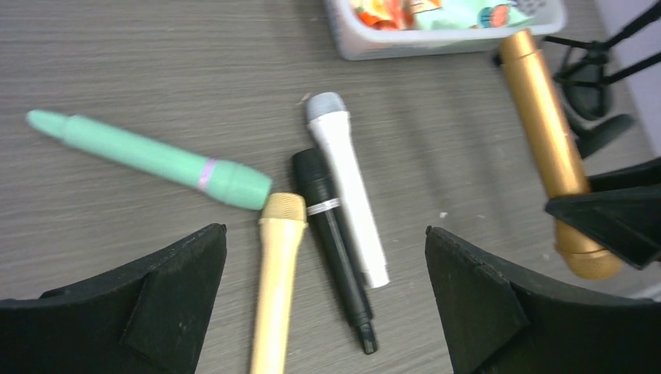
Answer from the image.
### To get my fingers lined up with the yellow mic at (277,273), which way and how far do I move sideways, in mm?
51 mm left

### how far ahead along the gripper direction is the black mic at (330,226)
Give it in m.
0.124 m

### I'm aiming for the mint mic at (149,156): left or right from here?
Left

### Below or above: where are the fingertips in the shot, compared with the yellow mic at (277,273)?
Above

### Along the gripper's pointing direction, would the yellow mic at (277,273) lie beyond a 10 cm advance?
Nope

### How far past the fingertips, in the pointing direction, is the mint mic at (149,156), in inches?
6.0 in

